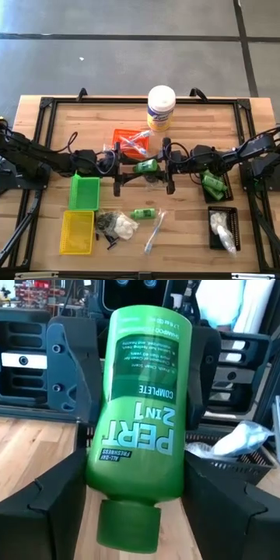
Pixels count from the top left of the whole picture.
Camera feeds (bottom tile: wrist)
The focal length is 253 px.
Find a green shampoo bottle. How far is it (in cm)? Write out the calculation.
Pixel: (142, 412)
Opposite edges: (96, 426), (185, 431)
Apparent size = √((185 - 96)² + (431 - 426)²) = 89 px
Physical size ≈ 3.6 cm
Distance = focal length · physical size / apparent size = 253 · 3.6 / 89 = 10.2 cm
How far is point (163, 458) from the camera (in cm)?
9.2
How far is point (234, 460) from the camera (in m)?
0.412
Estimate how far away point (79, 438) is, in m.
0.458
